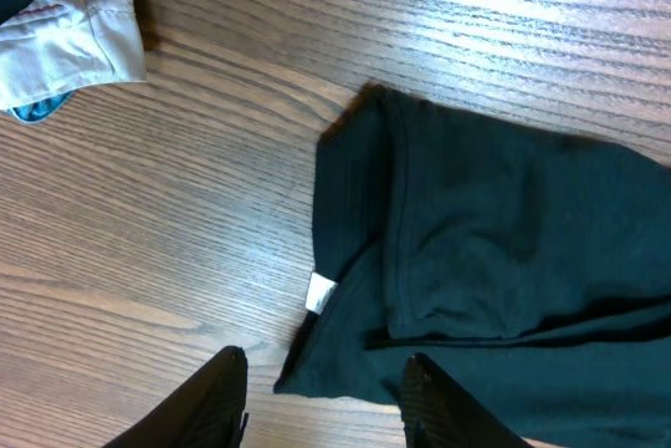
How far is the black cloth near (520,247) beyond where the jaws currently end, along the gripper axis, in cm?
About 10.3 cm along the axis.
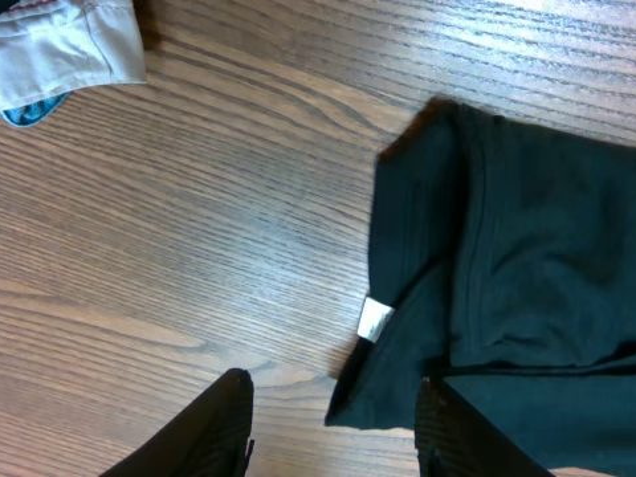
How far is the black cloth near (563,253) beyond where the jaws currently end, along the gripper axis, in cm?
About 10.3 cm along the axis.
